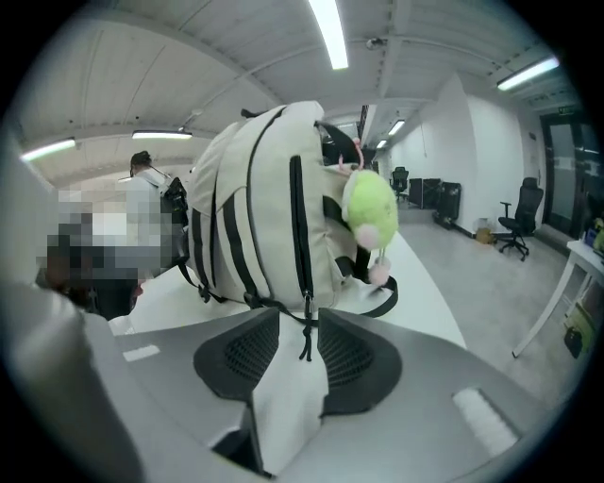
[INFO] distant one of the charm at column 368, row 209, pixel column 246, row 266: pixel column 246, row 266
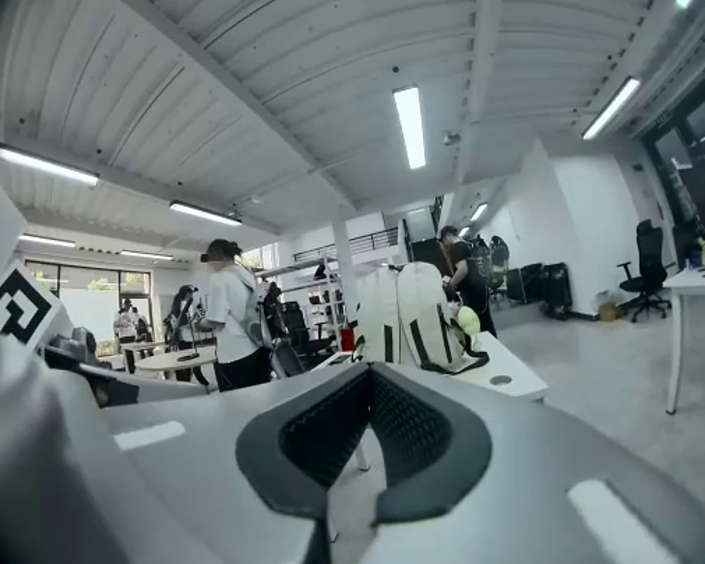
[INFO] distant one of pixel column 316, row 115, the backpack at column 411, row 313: pixel column 316, row 115
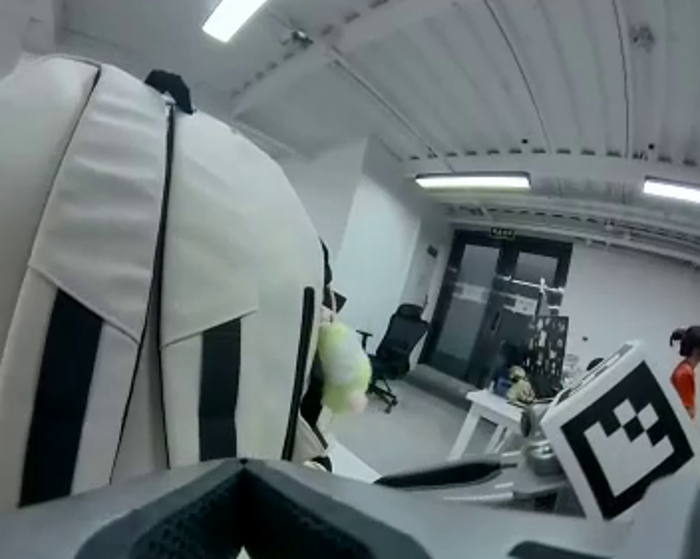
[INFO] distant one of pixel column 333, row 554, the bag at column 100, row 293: bag at column 100, row 293
